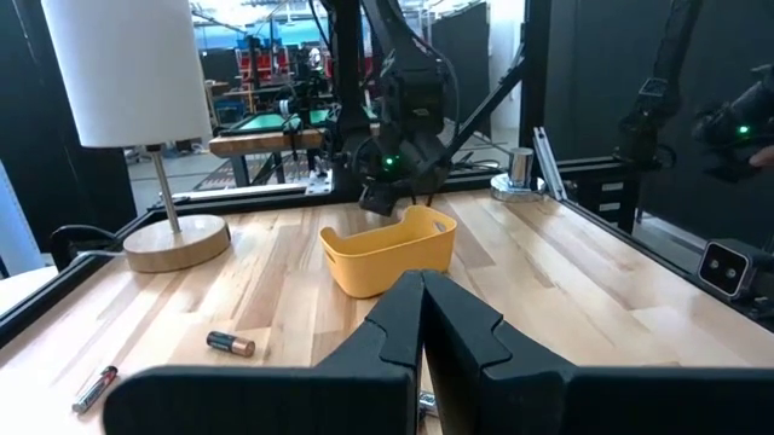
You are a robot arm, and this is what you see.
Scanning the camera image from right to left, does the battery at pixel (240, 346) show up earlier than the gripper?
No.
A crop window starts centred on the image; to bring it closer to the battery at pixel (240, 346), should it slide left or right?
Left.
